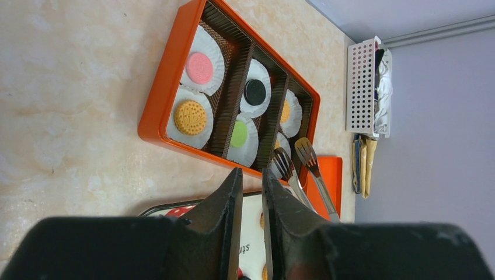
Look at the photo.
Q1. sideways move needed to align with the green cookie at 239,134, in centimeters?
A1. 2.0 centimetres to the left

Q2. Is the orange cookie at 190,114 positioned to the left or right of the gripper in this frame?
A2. left

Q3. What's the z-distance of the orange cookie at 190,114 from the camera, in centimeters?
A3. 34.4 centimetres

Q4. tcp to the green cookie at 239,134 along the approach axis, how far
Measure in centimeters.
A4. 19.4 centimetres

